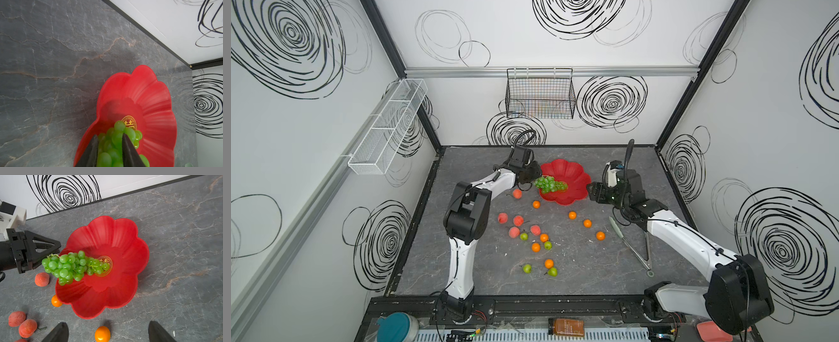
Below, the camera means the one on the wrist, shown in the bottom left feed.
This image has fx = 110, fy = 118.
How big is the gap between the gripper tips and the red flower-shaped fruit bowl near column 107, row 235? 27.5cm
